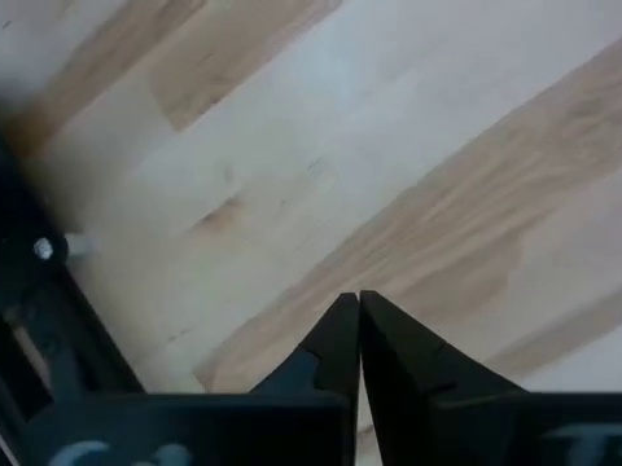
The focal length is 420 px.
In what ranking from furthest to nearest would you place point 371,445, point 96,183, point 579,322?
point 96,183
point 371,445
point 579,322

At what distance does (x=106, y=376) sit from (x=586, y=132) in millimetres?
263

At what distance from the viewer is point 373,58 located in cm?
19.8

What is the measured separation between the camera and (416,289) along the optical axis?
0.659 feet

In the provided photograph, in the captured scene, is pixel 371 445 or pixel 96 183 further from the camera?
pixel 96 183

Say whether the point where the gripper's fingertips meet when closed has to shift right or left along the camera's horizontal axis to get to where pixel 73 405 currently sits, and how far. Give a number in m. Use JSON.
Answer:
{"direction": "left", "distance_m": 0.032}

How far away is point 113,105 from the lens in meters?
0.23

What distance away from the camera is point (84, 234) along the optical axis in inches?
9.30

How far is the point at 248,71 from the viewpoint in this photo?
21.1 centimetres

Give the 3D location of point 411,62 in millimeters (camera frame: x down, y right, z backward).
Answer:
(-79, 47, -195)

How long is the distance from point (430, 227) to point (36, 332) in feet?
0.69

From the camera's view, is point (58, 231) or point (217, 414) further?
point (58, 231)

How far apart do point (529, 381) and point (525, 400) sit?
18.6cm

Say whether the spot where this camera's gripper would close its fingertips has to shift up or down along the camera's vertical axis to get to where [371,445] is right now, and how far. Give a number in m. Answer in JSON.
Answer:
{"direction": "down", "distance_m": 0.088}

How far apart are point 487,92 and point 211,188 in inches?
5.55

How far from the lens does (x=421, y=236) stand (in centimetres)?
19.9

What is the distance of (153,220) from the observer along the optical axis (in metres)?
0.23

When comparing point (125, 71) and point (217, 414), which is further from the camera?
point (125, 71)

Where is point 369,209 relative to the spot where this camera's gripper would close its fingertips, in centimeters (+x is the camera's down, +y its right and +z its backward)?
(-3.2, 1.7, -9.4)

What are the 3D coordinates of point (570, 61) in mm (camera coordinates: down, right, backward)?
(-75, 114, -181)

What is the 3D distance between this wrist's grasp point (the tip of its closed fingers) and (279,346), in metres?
0.12

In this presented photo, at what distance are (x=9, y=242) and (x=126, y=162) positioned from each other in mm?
73

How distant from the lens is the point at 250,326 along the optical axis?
0.721ft

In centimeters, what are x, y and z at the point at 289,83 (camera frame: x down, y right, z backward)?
(-7.3, -1.0, -20.7)

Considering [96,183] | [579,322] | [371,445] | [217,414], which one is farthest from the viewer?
[96,183]

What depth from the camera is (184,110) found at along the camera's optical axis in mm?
219

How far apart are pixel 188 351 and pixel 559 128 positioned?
213 mm
